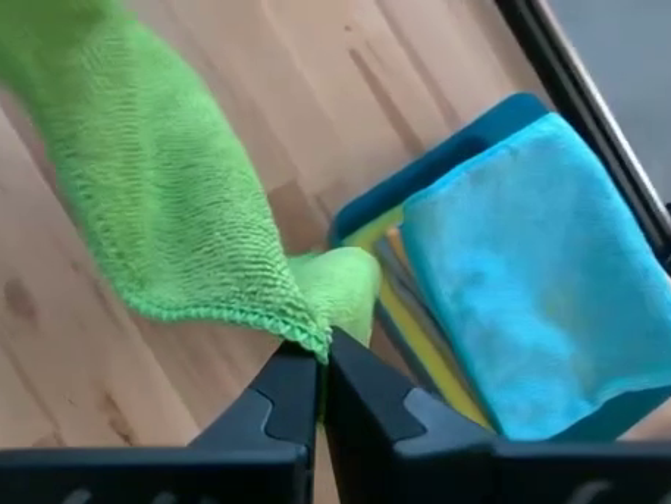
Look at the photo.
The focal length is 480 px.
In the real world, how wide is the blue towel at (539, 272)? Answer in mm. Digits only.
150

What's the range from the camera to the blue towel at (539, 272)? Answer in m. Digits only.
0.324

